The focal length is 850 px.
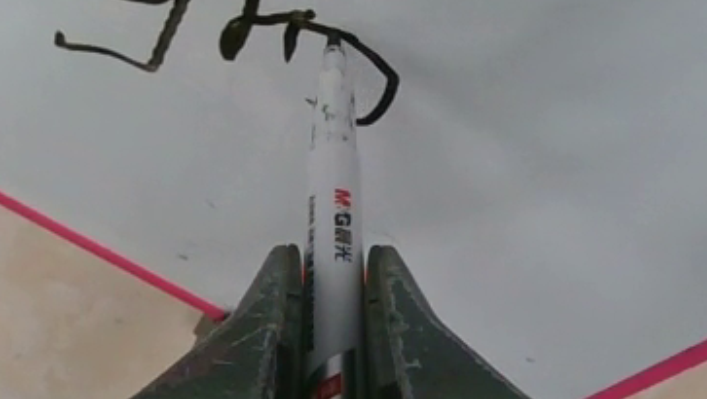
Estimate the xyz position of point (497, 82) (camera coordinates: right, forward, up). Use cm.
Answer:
(3.1, 17.8, 2.5)

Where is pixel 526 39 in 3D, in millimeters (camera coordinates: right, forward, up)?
(35, 167, 32)

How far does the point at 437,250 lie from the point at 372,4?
0.082m

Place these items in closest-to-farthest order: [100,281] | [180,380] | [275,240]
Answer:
[180,380] < [275,240] < [100,281]

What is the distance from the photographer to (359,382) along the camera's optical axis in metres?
0.085

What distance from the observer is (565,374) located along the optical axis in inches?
10.23

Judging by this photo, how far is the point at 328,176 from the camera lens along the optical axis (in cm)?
14.9

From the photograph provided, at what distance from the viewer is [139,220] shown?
0.267 metres

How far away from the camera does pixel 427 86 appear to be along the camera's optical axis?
18.6 centimetres

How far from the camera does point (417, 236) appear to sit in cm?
22.9

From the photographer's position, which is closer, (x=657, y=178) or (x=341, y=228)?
(x=341, y=228)

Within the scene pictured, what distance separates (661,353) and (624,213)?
5.9cm

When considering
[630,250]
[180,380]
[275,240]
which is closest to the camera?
[180,380]

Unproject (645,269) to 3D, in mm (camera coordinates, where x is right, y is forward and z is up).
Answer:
(73, 211, -17)

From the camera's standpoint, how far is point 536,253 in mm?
220

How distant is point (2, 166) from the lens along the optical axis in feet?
0.868

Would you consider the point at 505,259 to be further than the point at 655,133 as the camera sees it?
Yes

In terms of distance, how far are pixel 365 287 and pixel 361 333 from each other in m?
0.012

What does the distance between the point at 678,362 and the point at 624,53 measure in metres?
0.111

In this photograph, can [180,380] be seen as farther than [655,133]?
No

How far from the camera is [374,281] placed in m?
0.118

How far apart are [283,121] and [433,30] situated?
0.171ft

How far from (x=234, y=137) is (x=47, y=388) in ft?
0.523
